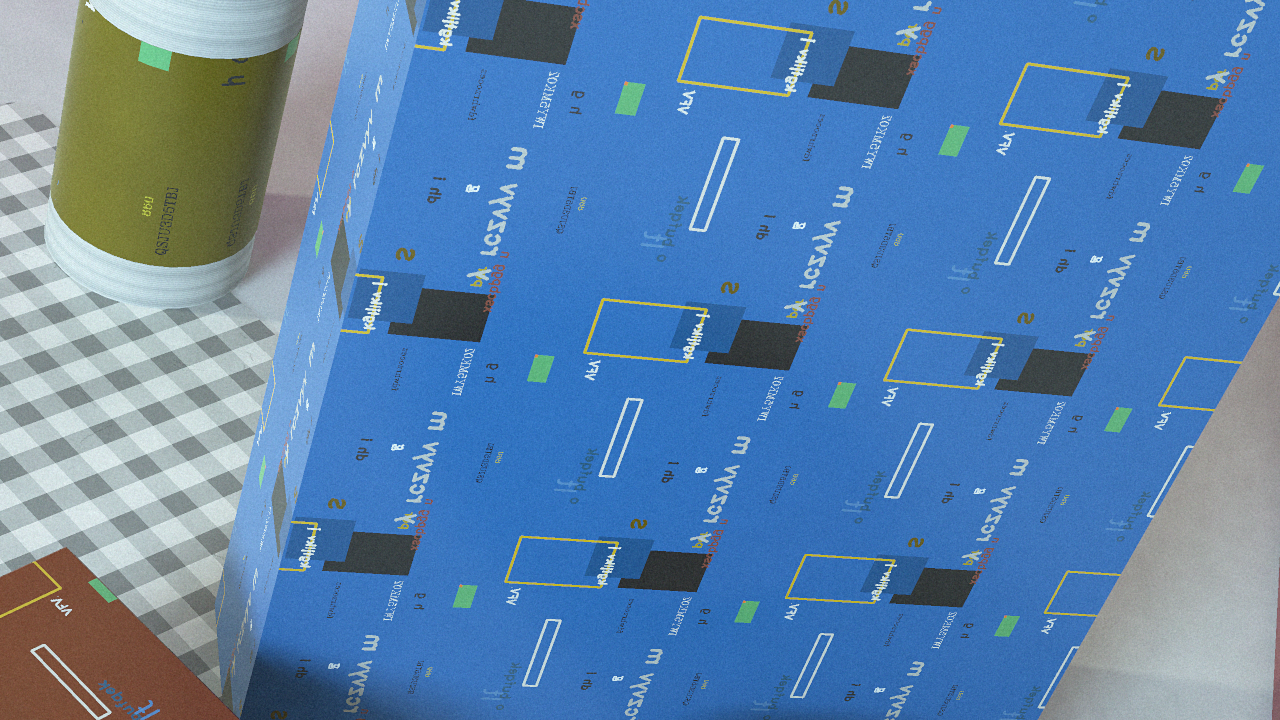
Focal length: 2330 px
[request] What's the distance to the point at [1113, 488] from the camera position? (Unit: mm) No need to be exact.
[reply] 528
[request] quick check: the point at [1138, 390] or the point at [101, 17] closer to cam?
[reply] point at [1138, 390]
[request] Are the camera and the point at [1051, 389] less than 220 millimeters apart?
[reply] no
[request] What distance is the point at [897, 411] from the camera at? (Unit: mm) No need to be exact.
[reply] 499
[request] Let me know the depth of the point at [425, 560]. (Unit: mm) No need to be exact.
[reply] 501
